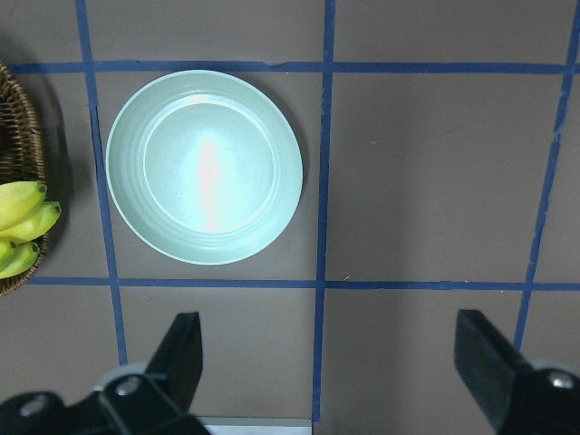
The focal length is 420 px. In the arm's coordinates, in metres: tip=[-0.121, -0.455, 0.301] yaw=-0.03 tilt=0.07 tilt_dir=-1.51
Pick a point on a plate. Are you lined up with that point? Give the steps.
Plate: pixel (204, 162)
Going straight down, the gripper lands at: (312, 174)
Offset right in the picture ~ -0.113 m
Offset up in the picture ~ 0.016 m
Picture right, in the arm's axes = (cos(yaw), sin(yaw)) = (cos(-0.03), sin(-0.03)) = (1.000, -0.030)
Picture up, in the arm's axes = (-sin(yaw), cos(yaw)) = (0.030, 1.000)
Move = offset right * picture right + offset up * picture up = -0.113 * (1.000, -0.030) + 0.016 * (0.030, 1.000) = (-0.113, 0.019) m
Target = tip + move = (-0.121, -0.455) + (-0.113, 0.019) = (-0.234, -0.436) m
Length of the move = sqrt((-0.113)**2 + 0.019**2) = 0.115 m
Lined up (within 0.02 m)? 0.115 >= 0.02, so no
